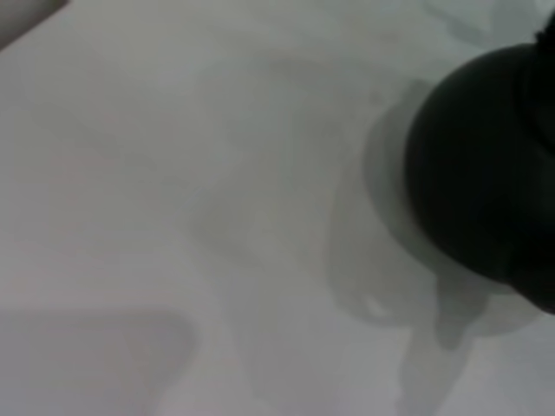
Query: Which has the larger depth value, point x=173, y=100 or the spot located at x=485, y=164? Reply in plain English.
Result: That would be point x=173, y=100.
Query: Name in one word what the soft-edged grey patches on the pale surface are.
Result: shadows
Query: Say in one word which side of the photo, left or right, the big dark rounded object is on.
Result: right
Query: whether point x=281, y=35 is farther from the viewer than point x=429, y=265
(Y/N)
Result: Y.
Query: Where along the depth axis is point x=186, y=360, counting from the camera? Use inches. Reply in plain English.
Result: Estimated at 9.1in.
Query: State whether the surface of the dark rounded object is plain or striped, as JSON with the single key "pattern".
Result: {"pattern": "plain"}
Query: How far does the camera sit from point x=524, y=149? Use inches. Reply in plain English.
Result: Maybe 9.3in.
